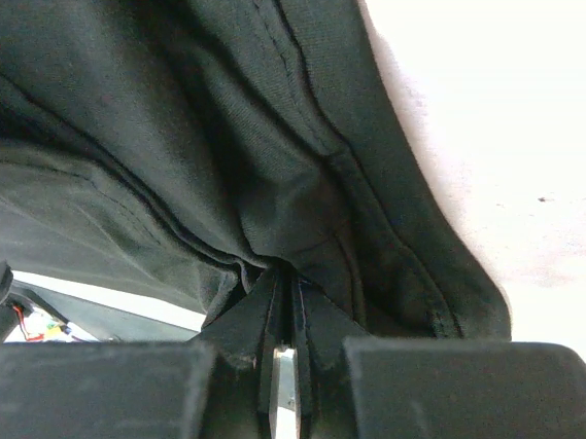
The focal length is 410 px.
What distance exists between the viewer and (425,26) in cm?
6.8

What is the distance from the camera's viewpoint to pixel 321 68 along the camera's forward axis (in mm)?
81

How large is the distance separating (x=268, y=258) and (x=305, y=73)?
58mm

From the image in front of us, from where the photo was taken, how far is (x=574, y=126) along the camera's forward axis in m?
0.071

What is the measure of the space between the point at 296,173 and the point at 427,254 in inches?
1.72

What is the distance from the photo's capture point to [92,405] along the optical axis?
0.099 ft

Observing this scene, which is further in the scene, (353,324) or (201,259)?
(201,259)

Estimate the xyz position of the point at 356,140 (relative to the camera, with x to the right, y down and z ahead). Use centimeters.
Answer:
(1.4, -1.8, 9.2)

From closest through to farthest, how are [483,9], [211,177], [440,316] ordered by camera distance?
1. [483,9]
2. [211,177]
3. [440,316]

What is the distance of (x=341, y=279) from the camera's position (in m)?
0.118

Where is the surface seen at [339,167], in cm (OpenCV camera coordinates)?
(1.1, -1.3, 9.8)

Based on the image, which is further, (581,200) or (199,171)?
(199,171)

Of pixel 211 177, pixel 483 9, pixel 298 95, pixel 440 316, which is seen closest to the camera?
pixel 483 9

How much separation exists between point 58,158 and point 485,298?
0.458 ft

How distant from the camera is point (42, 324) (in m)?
0.521

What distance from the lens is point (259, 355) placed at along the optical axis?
2.79 inches

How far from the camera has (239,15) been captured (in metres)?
0.080

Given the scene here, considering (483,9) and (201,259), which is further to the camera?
(201,259)

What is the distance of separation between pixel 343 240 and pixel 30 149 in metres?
0.105

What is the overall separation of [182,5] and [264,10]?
0.061 ft

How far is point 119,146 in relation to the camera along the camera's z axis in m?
0.115

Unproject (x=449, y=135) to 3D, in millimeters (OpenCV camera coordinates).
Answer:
(32, -17, 83)
